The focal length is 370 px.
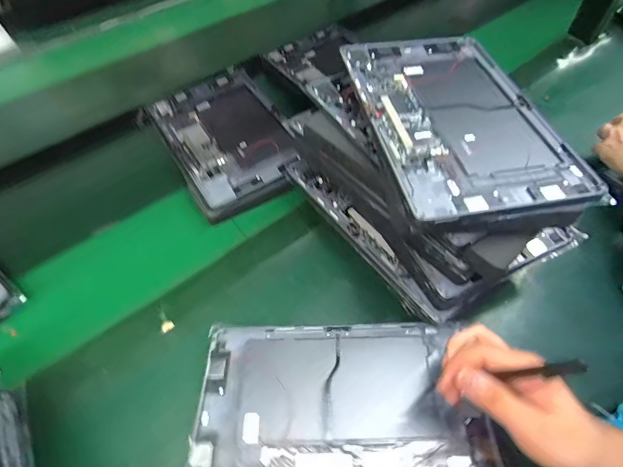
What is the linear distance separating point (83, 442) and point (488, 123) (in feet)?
1.570

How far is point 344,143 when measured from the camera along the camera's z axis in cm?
37.7

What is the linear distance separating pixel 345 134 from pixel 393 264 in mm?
146

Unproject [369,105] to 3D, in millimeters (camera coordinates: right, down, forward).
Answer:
(58, -127, 362)

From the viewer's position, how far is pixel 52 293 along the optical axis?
465 millimetres

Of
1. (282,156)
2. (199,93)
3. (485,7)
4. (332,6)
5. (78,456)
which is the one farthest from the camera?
(332,6)

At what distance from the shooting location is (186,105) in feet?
1.940

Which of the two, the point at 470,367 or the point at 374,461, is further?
the point at 374,461

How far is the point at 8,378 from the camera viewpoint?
41.5 cm

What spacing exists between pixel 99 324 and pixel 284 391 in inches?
11.29

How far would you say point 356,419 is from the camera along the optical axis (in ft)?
1.075

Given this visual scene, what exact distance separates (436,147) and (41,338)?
48.7 cm

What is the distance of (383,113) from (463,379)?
243 millimetres

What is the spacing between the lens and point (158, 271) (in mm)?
537

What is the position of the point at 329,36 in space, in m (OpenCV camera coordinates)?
(0.035, -0.358, 0.669)

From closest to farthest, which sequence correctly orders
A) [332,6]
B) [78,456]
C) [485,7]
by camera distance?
[78,456] < [485,7] < [332,6]

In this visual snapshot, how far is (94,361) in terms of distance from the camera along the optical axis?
37.5 centimetres

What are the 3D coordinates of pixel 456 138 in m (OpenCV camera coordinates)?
(0.134, -0.087, 0.334)

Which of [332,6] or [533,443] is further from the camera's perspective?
[332,6]

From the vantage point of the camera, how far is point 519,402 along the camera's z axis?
25.4 cm

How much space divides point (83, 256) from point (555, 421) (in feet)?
1.754

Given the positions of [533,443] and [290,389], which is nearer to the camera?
[533,443]

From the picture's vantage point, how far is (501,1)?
80.5cm
